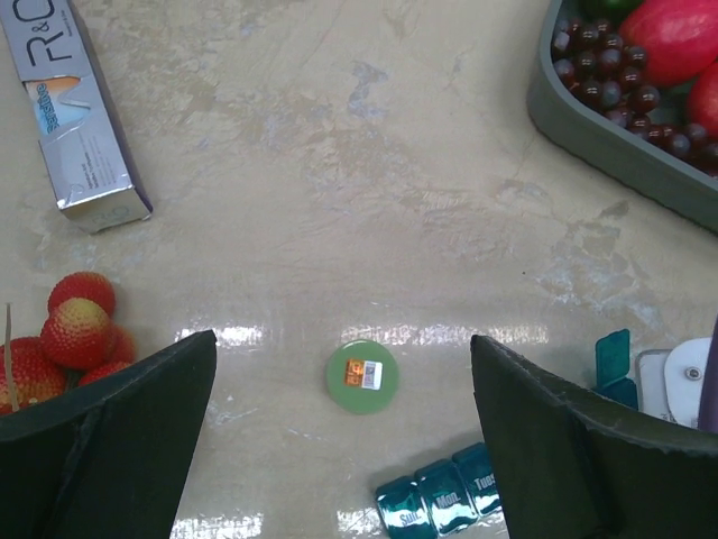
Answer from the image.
Identify the one closer to the camera: the box at (101,195) or the grey tray. Answer: the box
I need the width of the green bottle cap at (362,371). Answer: 4.8 cm
Checking: how far is the grey tray at (572,126) from the green bottle cap at (362,371)? Answer: 24.8 cm
How far away does the green bottle cap at (362,371) sit from the point where this was shot? Answer: 29.4 cm
